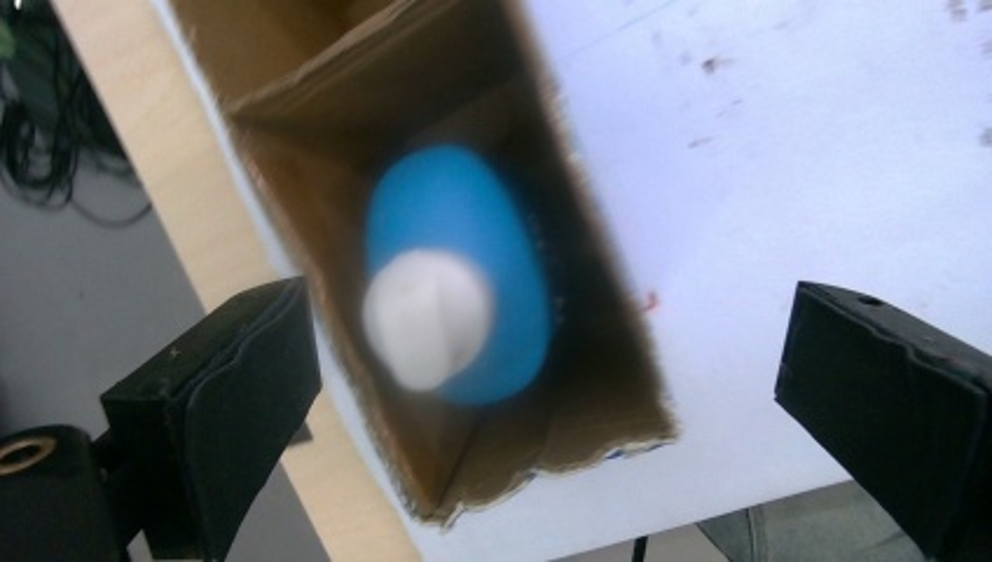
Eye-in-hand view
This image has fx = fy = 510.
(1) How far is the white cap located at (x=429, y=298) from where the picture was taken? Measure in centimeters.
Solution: In camera coordinates, the white cap located at (x=429, y=298) has a depth of 11.9 cm.
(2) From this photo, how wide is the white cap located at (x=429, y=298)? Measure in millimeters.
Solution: The breadth of the white cap located at (x=429, y=298) is about 32 mm.
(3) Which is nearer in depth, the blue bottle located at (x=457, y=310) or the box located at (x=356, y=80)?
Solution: Of the blue bottle located at (x=457, y=310) and the box located at (x=356, y=80), nearest the camera position is the blue bottle.
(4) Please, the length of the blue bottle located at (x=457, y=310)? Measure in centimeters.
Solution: Judging from the image, the blue bottle located at (x=457, y=310) is about 8.0 cm long.
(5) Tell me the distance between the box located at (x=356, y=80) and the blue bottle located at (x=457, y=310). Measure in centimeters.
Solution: The 3D distance between the box located at (x=356, y=80) and the blue bottle located at (x=457, y=310) comes to 10.1 cm.
